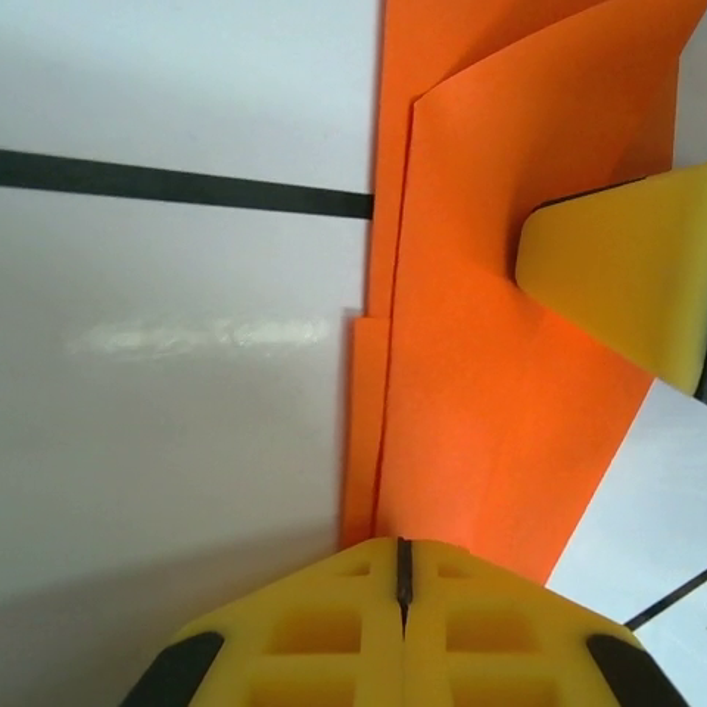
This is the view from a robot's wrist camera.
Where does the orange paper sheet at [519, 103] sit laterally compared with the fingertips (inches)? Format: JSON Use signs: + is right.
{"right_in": 0.8}
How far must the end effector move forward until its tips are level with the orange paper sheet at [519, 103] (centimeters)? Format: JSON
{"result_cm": 5.0}
